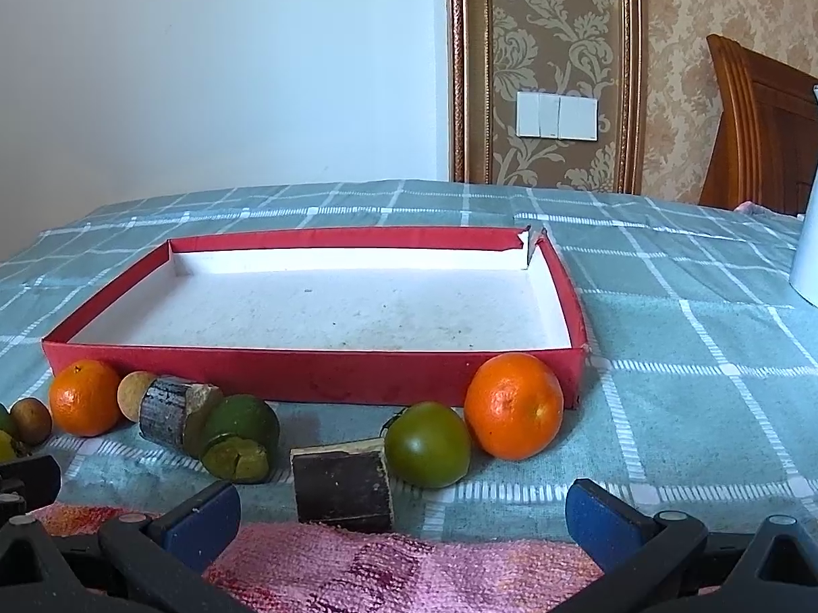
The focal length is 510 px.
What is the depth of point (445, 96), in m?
0.850
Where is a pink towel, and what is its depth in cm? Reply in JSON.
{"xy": [302, 574], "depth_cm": 15.2}
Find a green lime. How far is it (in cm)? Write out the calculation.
Position in the image: (429, 446)
Opposite edges: (428, 402), (428, 488)
Size in pixels = 488 - 402 = 86 px
Real size ≈ 3.5 cm
Depth = focal length · real size / size in pixels = 510 · 3.5 / 86 = 20.8 cm
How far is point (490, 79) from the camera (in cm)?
81.4
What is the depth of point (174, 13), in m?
0.729
